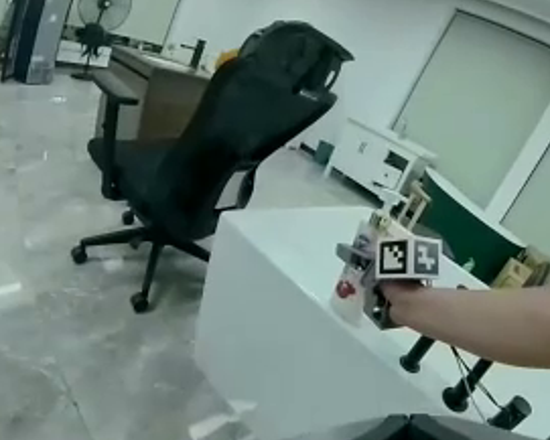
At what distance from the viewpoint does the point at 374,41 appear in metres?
3.708

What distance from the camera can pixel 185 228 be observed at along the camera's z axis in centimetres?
112.8

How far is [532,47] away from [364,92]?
210.5 centimetres

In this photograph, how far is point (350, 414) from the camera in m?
0.561

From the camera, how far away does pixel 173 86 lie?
1631mm

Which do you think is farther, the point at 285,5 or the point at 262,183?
the point at 285,5

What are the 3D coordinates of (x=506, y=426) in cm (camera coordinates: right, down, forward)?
(35.2, 34.5, 32.9)

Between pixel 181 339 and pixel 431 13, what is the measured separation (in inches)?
164.90

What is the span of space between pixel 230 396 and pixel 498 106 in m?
3.584

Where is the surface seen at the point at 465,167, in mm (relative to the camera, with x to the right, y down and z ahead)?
(2065, -678, 3006)

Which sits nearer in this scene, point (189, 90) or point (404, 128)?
point (189, 90)

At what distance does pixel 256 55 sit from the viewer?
0.786 m

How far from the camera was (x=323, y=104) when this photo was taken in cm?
102.6

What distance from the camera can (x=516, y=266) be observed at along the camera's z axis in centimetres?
169.1

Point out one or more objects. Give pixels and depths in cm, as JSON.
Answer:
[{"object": "office chair", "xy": [210, 153], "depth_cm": 96.0}]

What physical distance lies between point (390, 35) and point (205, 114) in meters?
3.757

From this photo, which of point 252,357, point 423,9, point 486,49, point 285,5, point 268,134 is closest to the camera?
point 252,357

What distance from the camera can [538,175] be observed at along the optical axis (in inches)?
94.47
